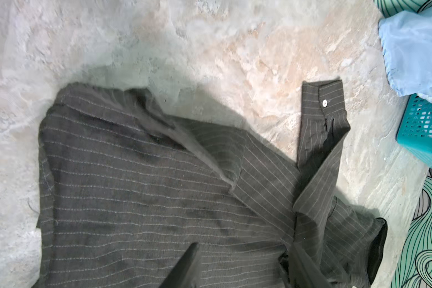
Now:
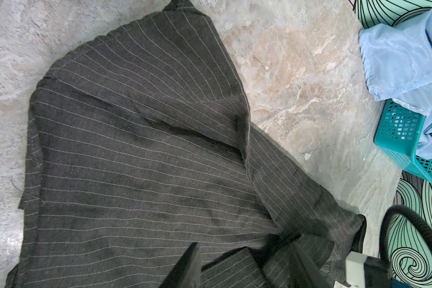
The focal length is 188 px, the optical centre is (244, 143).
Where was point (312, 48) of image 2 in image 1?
[324, 45]
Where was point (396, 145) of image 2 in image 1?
[421, 144]
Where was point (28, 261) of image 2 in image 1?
[47, 277]
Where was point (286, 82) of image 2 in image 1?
[296, 84]
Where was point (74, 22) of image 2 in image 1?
[76, 46]
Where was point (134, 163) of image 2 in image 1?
[141, 179]
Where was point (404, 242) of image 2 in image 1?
[431, 244]
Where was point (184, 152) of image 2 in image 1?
[191, 165]
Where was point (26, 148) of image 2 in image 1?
[39, 172]
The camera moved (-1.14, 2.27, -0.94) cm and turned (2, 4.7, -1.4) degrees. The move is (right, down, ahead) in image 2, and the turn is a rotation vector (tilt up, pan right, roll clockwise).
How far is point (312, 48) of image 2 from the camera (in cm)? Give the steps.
In image 1: (324, 45)
Lens distortion: small, but non-square pixels can throw off triangulation
Depth by eye ~ 35.4 cm
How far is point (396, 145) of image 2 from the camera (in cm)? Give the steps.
In image 1: (421, 144)
Lens distortion: small
With the camera's turn undone = (421, 144) rotated by (-2, -4.7, 1.4) degrees = (394, 154)
Shift in y = 154 - 145 = 9 px, too small to triangulate
Depth by eye ~ 48.8 cm
